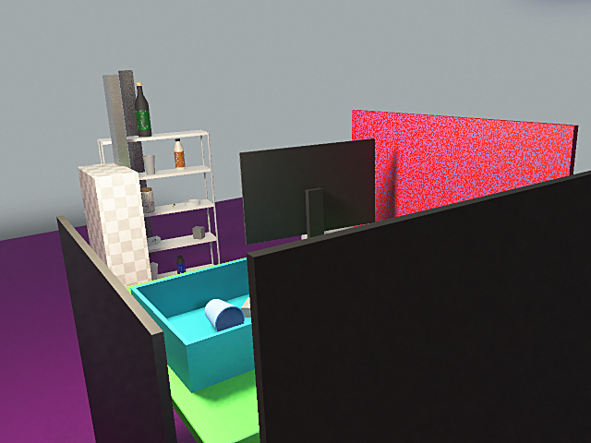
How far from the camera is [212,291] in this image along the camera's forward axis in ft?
5.292

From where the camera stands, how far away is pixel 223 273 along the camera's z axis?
1.620m

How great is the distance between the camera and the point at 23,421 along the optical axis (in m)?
2.382

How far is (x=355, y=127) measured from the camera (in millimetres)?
2151

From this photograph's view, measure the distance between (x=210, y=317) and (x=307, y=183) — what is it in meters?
0.624

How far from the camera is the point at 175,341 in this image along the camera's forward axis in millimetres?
1213

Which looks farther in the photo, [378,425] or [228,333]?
[228,333]

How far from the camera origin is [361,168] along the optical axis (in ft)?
6.260

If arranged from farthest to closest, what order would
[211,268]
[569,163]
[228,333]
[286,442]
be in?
[211,268], [569,163], [228,333], [286,442]

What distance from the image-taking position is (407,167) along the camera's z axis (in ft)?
6.369

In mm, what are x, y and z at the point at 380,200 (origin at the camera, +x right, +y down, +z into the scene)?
(337, -82, 2103)

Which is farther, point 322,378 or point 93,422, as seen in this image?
point 93,422

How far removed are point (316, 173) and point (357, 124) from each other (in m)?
0.412

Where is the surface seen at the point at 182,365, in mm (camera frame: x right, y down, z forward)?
(-256, 327, 1206)

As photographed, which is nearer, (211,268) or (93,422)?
(211,268)

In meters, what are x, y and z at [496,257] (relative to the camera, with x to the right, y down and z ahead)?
(0.349, 0.062, 0.927)

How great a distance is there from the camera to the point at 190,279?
5.128 ft

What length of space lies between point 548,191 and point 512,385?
385 millimetres

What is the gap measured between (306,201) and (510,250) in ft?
3.188

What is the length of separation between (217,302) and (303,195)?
552 mm

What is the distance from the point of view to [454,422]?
0.968 meters

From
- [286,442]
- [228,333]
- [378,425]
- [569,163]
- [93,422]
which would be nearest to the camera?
[286,442]

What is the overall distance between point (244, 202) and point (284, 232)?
18.7 cm
